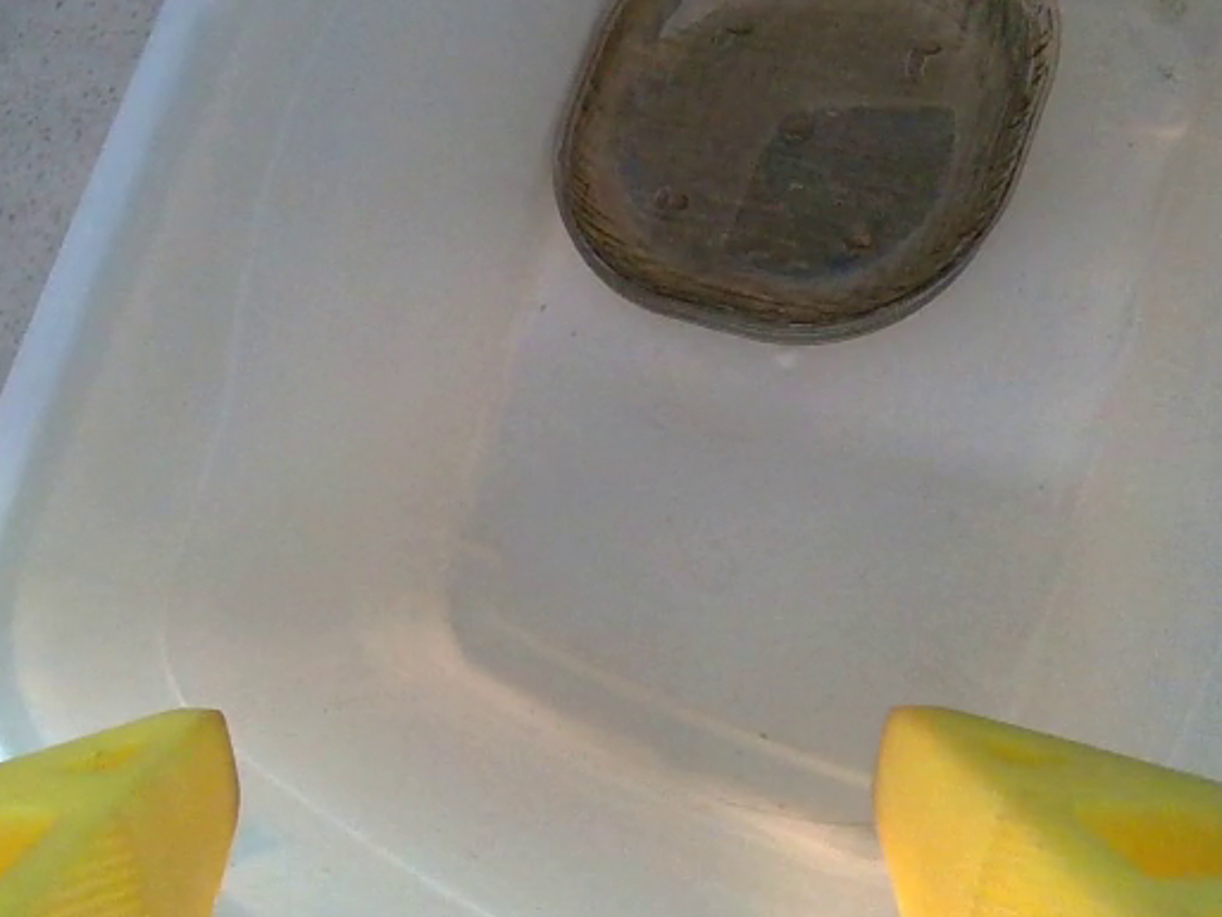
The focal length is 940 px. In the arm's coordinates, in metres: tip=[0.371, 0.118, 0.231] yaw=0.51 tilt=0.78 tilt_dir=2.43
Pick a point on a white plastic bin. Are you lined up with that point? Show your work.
White plastic bin: at (553, 584)
Spot straight below the gripper: (772, 688)
Gap right in the picture ~ -0.071 m
Gap up in the picture ~ 0.034 m
Picture right, in the arm's axes = (cos(yaw), sin(yaw)) = (cos(0.51), sin(0.51)) = (0.873, 0.488)
Picture up, in the arm's axes = (-sin(yaw), cos(yaw)) = (-0.488, 0.873)
Move = gap right * picture right + gap up * picture up = -0.071 * (0.873, 0.488) + 0.034 * (-0.488, 0.873) = (-0.079, -0.005) m
Goal = tip + move = (0.371, 0.118) + (-0.079, -0.005) = (0.292, 0.113) m
Length of the move = sqrt((-0.079)**2 + (-0.005)**2) = 0.079 m
Lined up (within 0.02 m)? 0.079 >= 0.02, so no
